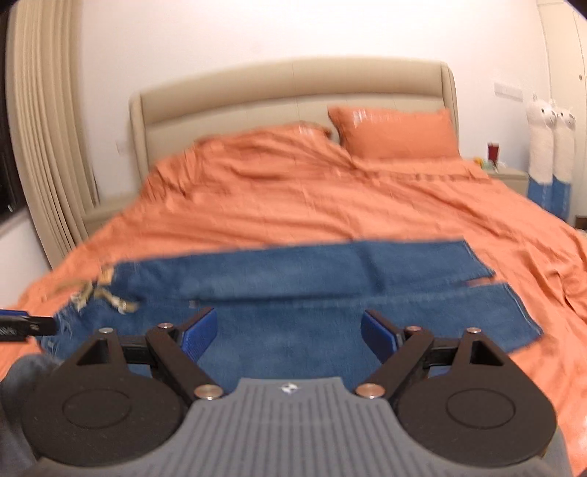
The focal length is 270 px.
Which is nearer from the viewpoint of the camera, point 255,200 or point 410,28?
point 255,200

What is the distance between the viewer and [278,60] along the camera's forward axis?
1.22 metres

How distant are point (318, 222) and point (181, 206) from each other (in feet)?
1.79

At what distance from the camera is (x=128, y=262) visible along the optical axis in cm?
61.7

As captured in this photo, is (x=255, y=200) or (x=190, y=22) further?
(x=190, y=22)

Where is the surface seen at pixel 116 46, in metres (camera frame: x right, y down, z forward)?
(-1.138, -1.296, 1.140)

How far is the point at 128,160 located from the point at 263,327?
1.68m

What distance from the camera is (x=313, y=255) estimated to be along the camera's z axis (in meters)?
0.60

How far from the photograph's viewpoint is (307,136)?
3.764 ft

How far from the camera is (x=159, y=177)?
118.8 cm

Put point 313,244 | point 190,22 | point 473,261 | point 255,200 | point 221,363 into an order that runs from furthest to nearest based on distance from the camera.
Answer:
point 190,22 > point 255,200 > point 313,244 > point 473,261 > point 221,363

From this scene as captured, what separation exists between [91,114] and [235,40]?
110.8 cm

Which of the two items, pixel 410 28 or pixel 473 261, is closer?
pixel 473 261

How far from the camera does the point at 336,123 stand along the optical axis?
1292mm

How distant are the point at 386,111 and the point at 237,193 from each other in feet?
2.85

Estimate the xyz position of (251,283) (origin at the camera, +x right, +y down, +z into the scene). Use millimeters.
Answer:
(-78, 76, 534)

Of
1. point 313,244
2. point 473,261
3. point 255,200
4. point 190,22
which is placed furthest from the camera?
point 190,22

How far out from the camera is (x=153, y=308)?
0.42 metres

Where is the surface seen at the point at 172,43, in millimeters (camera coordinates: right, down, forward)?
(-706, -1204, 1184)

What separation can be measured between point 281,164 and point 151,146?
887 millimetres

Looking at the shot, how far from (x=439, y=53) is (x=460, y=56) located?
0.572ft

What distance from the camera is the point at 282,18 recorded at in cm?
114.2

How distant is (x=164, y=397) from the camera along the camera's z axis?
50 millimetres
